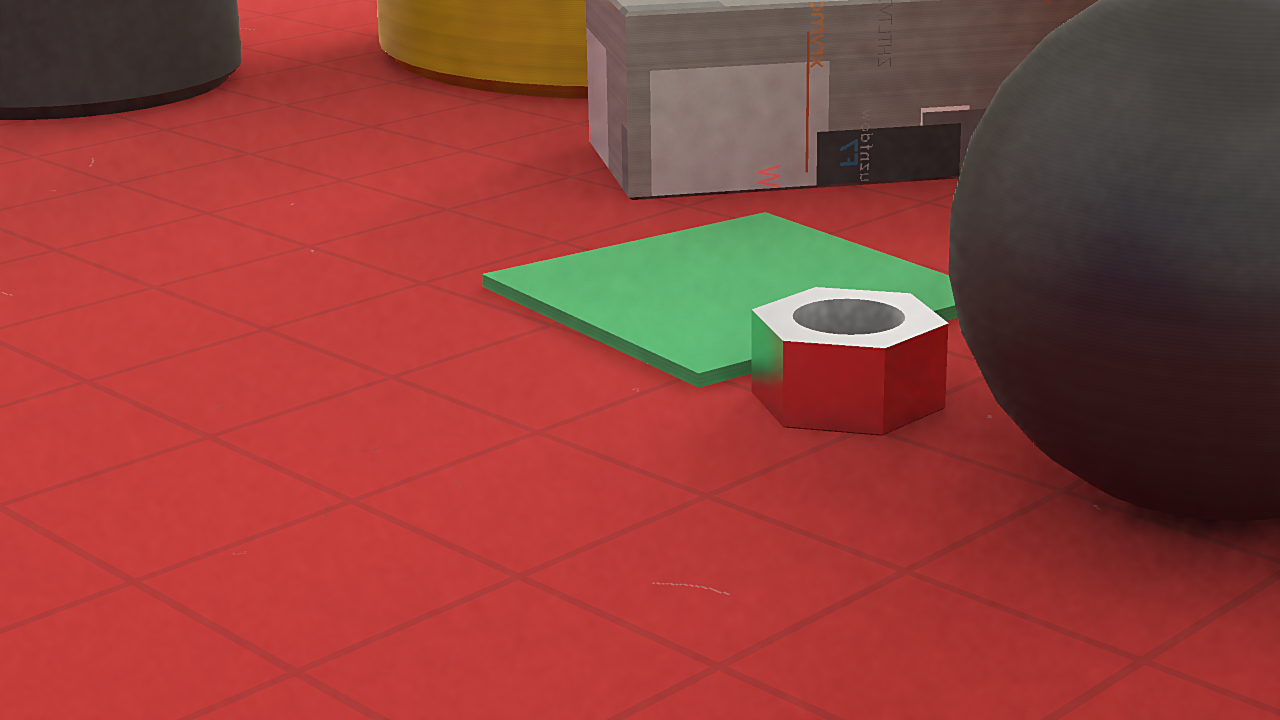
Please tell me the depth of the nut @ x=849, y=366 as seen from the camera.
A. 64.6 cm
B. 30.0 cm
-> B.
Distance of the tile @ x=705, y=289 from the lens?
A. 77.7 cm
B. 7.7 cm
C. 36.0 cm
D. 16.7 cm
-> C.
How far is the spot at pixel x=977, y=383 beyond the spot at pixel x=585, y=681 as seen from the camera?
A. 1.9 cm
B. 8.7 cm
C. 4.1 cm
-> B.
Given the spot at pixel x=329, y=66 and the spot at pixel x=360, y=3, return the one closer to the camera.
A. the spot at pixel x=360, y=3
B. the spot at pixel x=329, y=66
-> B.
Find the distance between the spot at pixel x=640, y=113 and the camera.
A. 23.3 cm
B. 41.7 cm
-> B.
